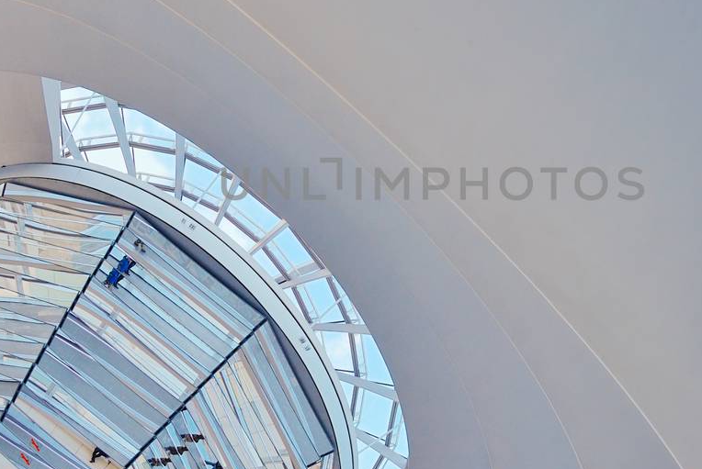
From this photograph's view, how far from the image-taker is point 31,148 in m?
20.2

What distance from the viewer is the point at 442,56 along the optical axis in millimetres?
8608

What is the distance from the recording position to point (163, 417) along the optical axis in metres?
18.3

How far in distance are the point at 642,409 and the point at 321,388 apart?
12.0 meters

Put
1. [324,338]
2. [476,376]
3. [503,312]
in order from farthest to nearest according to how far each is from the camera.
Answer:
[324,338] > [476,376] > [503,312]

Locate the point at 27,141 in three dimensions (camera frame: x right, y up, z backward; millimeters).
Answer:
(-6390, 1861, -20200)

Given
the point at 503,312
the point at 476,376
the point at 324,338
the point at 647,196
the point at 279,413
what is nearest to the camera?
the point at 647,196

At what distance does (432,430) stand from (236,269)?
5064 millimetres

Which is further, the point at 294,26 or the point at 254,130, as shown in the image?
the point at 254,130

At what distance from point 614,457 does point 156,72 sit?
32.6 feet

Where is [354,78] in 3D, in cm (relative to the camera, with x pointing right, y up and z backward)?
(3, 140, -884)

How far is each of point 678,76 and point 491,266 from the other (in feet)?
22.7

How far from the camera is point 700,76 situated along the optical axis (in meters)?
8.08

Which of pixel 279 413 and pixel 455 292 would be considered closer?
pixel 455 292

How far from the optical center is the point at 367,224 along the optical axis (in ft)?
57.9

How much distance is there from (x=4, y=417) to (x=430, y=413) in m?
7.65

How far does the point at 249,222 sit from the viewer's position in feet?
76.0

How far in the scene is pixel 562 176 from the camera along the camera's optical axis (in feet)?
29.1

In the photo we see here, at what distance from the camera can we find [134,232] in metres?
19.7

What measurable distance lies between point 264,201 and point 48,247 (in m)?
4.13

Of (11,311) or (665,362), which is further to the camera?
(11,311)

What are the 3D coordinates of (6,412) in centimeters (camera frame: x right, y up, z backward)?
(-567, -293, -1718)

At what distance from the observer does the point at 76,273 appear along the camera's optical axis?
1889cm
